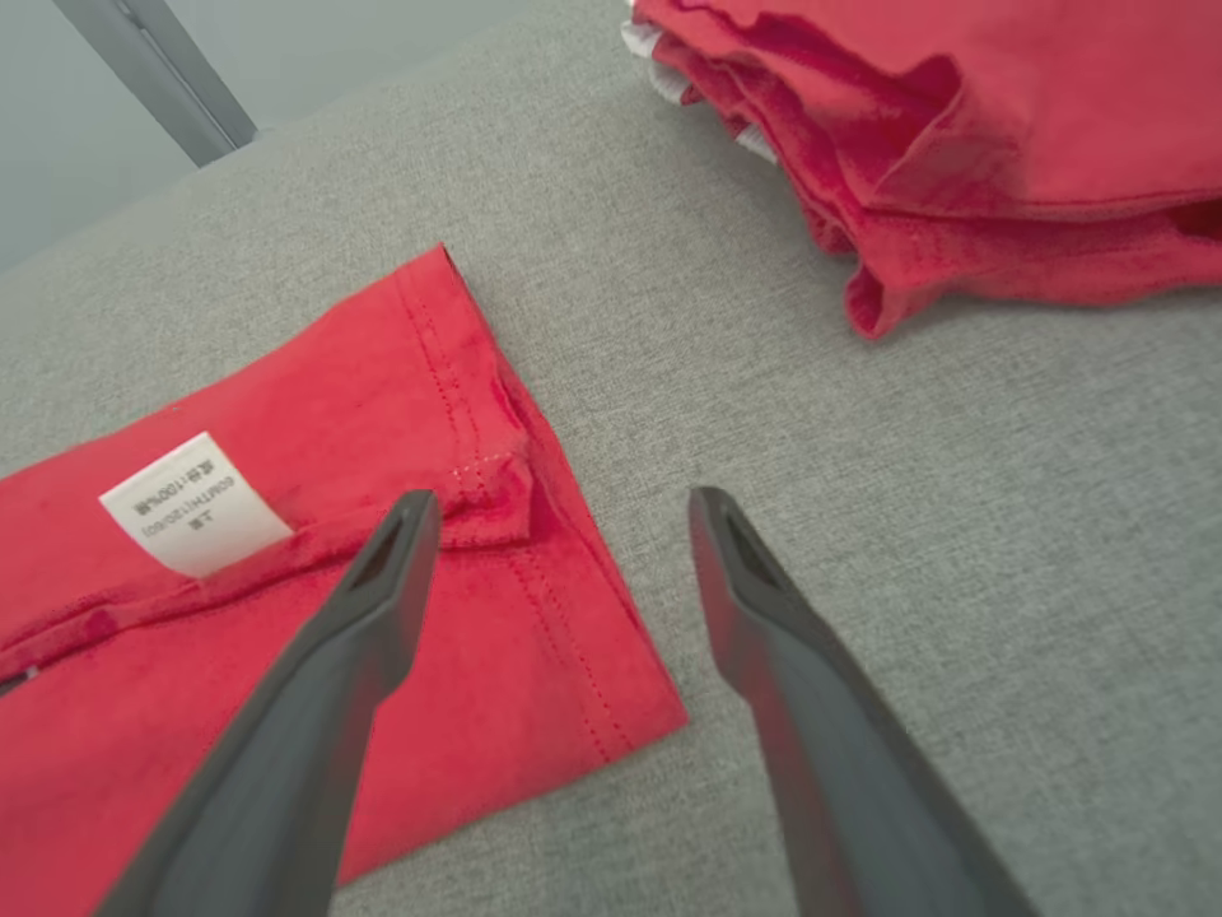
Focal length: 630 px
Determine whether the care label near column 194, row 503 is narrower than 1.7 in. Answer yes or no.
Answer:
Yes
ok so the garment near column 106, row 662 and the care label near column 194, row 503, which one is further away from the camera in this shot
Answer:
garment
